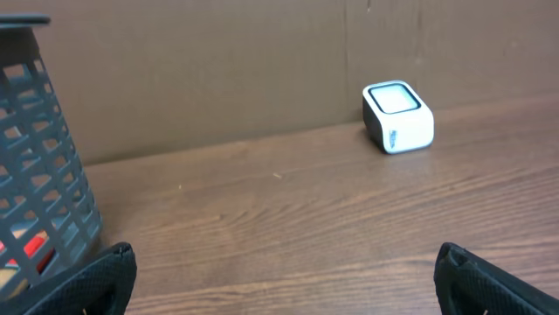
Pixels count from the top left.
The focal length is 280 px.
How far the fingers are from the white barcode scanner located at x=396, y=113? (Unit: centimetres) 43.7
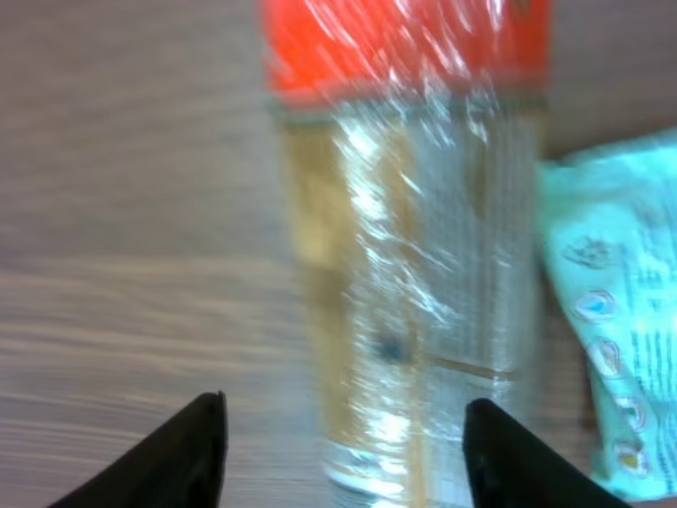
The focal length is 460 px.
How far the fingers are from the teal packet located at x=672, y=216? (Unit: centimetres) 11.3
